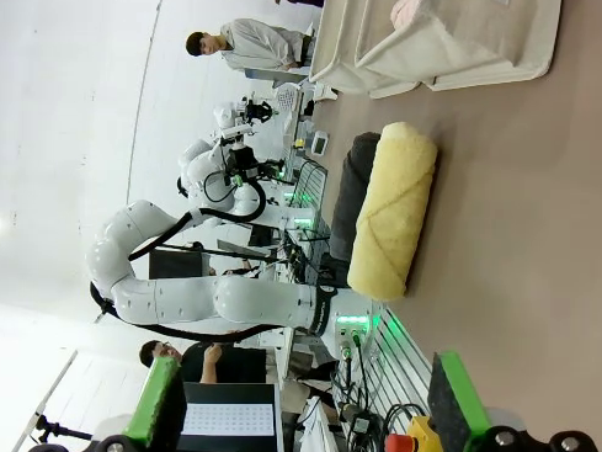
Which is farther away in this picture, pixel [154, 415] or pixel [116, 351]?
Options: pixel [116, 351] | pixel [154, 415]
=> pixel [116, 351]
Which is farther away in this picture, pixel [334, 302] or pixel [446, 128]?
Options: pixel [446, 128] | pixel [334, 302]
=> pixel [334, 302]
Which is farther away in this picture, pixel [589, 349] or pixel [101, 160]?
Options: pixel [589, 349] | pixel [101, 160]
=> pixel [101, 160]
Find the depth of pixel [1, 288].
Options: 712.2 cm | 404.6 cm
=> 404.6 cm
